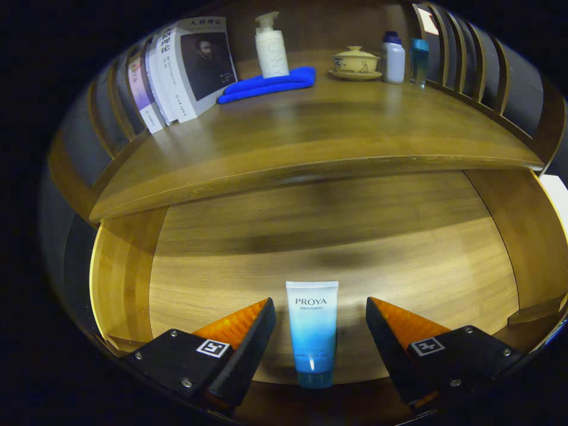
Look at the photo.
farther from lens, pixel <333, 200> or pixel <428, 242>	Pixel <333, 200>.
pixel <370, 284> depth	15.6 cm.
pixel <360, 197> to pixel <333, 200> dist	3.3 cm.
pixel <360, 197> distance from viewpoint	21.9 cm.
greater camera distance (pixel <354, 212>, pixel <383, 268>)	Pixel <354, 212>.
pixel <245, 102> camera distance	20.8 cm.
